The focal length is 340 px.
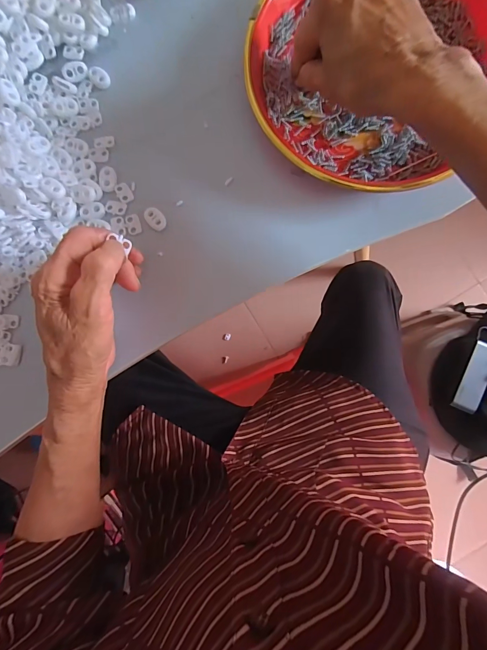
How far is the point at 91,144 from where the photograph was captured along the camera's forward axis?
1.017 feet

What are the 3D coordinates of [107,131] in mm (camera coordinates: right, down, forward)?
(-124, -176, 312)

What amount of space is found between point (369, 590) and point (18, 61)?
478 mm

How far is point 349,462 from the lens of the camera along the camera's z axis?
403 millimetres

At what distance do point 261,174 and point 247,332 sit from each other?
0.716 metres

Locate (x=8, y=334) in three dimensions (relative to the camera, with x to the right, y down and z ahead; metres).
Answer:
(-0.206, 0.008, 0.301)

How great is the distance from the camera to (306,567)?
23.0 centimetres

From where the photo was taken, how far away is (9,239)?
0.976 ft

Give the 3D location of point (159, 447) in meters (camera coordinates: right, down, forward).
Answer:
(-0.111, 0.163, 0.457)

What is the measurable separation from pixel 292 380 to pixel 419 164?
1.023ft

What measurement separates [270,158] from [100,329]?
20.3cm

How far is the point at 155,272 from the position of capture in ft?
0.991

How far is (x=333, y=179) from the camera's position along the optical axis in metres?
0.288

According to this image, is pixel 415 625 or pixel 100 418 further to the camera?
pixel 100 418

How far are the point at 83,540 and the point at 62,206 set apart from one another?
28.5 cm

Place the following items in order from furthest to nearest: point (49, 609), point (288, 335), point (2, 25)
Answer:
point (288, 335) → point (2, 25) → point (49, 609)

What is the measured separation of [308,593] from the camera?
21.2 centimetres

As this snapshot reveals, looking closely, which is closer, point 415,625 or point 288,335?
point 415,625

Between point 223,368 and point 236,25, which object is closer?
point 236,25

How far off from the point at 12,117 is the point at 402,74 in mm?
312

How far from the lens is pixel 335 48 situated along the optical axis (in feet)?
0.718

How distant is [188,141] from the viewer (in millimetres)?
307

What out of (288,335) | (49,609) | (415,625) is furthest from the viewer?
(288,335)
